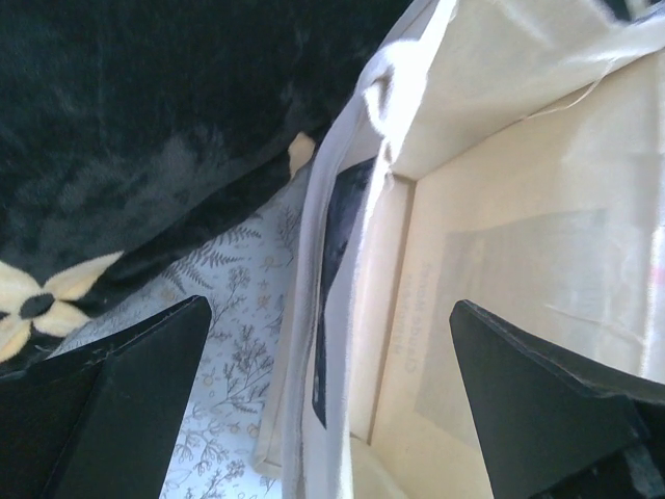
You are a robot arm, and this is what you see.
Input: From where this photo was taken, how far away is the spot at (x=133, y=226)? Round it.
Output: 29 centimeters
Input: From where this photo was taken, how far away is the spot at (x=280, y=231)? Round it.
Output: 43 centimeters
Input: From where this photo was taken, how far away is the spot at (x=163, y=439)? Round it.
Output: 11 centimeters
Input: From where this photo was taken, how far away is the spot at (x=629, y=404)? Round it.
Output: 6 centimeters
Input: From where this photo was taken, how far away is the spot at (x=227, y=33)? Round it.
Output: 24 centimeters
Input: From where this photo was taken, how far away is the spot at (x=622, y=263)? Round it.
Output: 22 centimeters
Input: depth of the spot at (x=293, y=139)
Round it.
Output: 33 centimeters
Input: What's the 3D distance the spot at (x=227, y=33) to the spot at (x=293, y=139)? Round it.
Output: 11 centimeters
